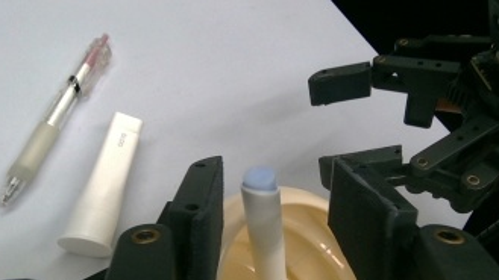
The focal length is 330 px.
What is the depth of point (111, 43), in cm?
25.8
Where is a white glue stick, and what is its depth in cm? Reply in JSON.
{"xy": [85, 239], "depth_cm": 16.5}
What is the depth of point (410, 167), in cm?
16.2
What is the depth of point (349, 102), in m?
0.369
